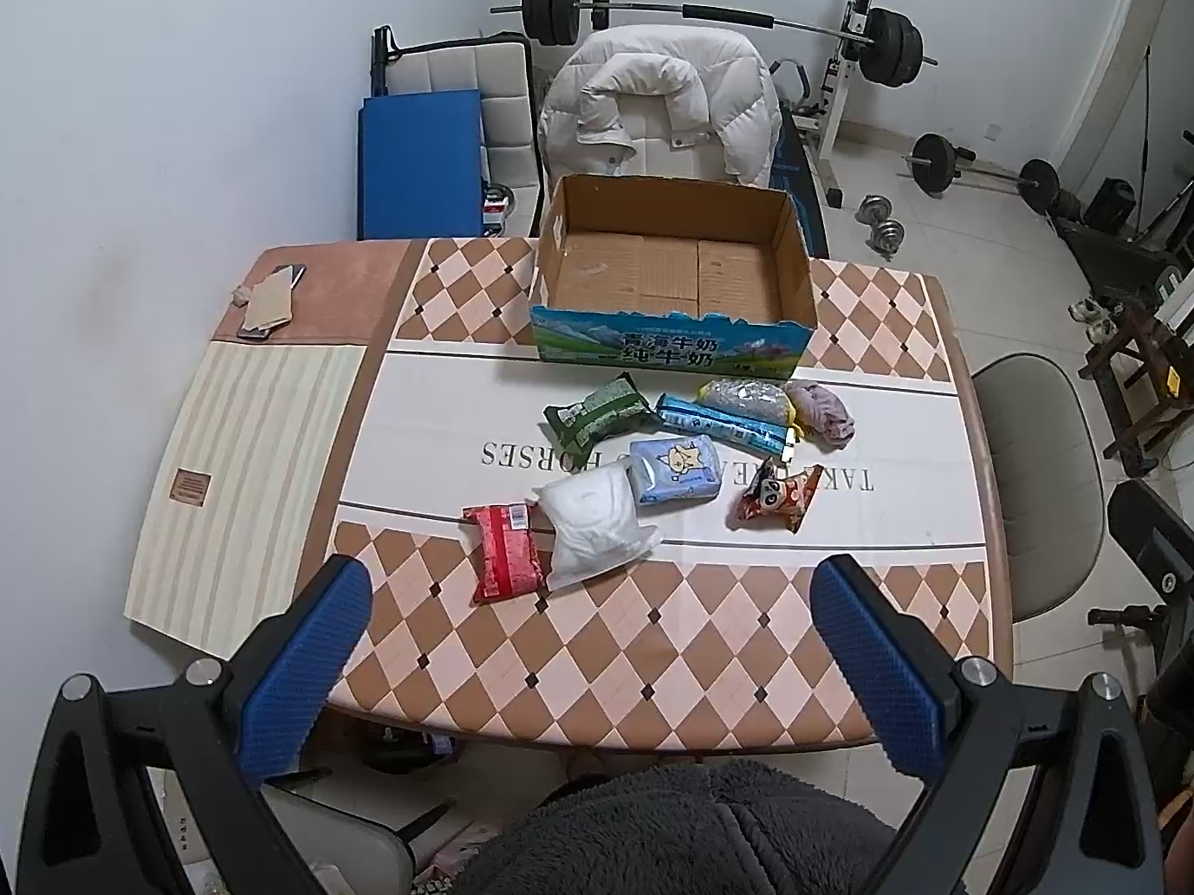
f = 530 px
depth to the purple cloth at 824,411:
58.3cm
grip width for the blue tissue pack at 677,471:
10.2cm
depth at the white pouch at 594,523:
52.3cm
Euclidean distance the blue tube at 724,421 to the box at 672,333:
11.9cm
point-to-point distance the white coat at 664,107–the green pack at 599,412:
91.1cm
